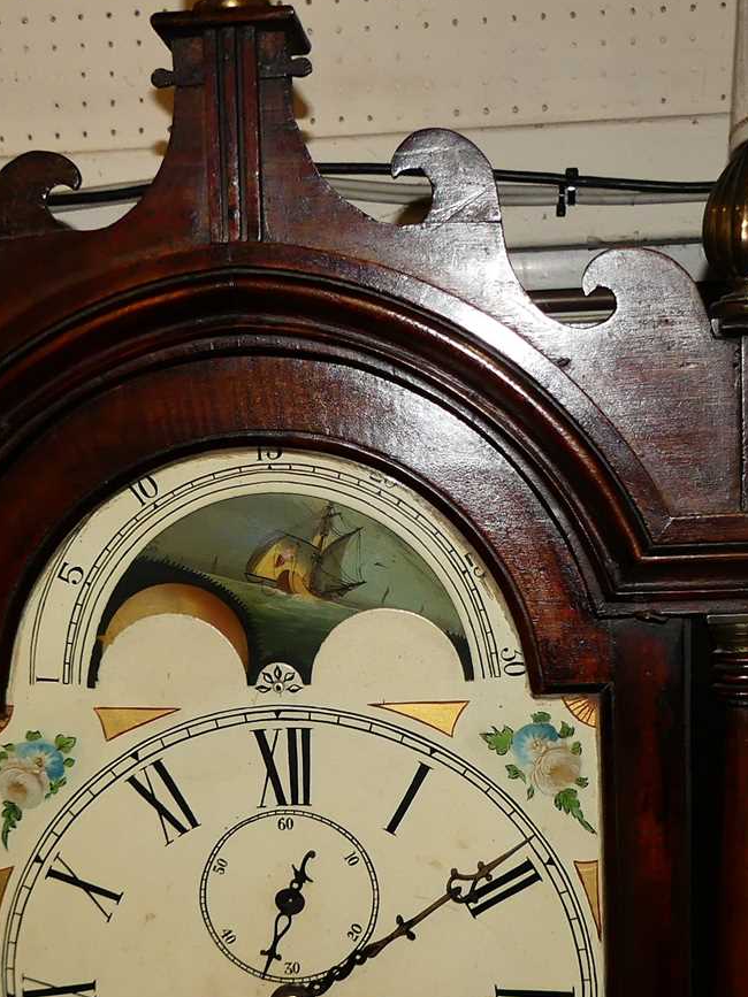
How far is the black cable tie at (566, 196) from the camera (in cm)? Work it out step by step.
Edges: (572, 167), (563, 218)
True size: about 4.8 cm
Size in pixels = sqrt((572 - 563)^2 + (218 - 167)^2) = 52 px
Focal length: about 1520 px
Distance = focal length * true size / size in pixels = 1520 * 4.8 / 52 = 140.3 cm
